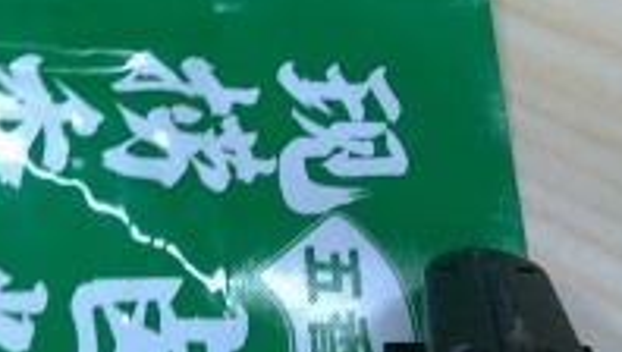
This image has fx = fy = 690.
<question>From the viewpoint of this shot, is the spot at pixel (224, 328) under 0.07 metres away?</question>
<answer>no</answer>
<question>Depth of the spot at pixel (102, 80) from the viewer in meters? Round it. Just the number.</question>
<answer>0.14</answer>
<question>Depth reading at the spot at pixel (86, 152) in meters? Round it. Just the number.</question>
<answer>0.13</answer>
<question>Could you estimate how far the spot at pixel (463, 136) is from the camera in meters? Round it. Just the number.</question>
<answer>0.14</answer>
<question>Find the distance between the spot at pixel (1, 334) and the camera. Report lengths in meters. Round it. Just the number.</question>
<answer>0.12</answer>
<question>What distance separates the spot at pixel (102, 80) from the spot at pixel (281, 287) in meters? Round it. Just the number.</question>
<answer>0.05</answer>
